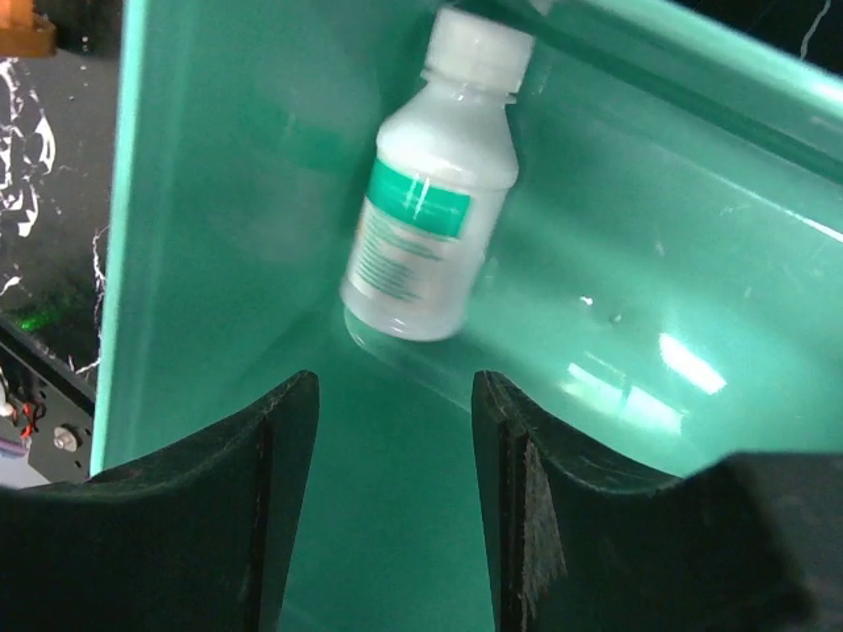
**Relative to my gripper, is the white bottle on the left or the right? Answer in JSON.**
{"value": "right"}

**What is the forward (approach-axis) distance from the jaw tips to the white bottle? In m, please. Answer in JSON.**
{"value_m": 0.048}

